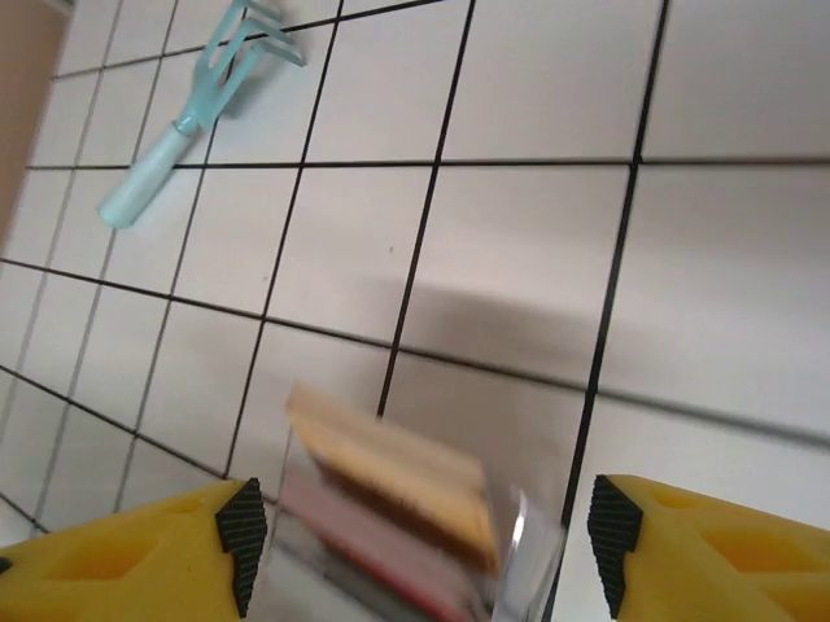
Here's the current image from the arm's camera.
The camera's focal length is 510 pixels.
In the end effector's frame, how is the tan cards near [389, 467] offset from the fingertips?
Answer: left by 0.4 in, then down by 2.0 in, then forward by 2.5 in
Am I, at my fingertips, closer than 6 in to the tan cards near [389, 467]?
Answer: yes
